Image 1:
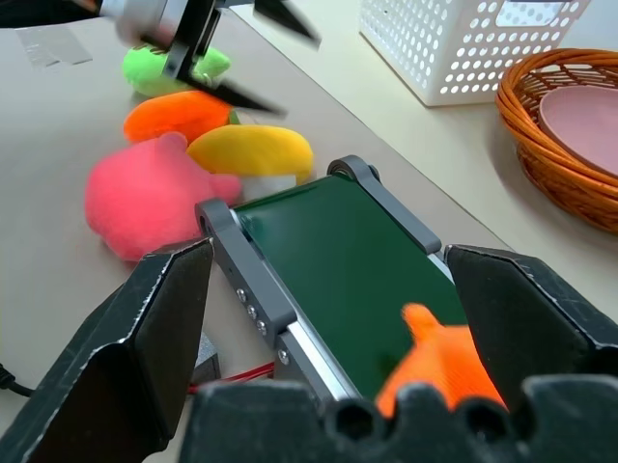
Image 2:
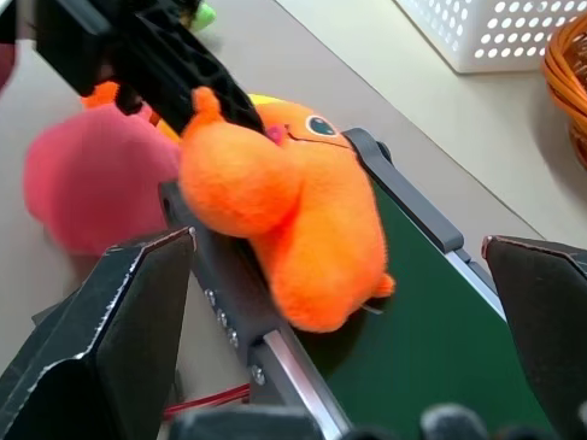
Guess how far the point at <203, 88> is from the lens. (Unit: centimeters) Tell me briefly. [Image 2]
Around 17.5 centimeters.
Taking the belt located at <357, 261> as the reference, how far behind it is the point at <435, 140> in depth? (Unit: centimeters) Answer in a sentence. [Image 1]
The point at <435, 140> is farther by 19.0 centimeters.
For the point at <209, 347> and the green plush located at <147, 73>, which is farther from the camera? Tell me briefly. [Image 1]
Probably the green plush located at <147, 73>.
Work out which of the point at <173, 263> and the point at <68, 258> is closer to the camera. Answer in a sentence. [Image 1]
The point at <173, 263> is in front.
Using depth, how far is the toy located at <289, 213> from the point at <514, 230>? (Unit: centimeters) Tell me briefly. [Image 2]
Just about 19.9 centimeters.
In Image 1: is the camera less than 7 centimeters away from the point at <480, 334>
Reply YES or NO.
NO
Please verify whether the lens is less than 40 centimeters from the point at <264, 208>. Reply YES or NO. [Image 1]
YES
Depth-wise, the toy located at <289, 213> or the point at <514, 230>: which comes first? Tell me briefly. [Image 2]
Should be the toy located at <289, 213>.
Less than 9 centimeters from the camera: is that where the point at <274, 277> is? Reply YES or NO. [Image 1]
NO
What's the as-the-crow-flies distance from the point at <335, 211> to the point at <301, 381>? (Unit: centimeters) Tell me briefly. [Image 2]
About 6.2 centimeters.
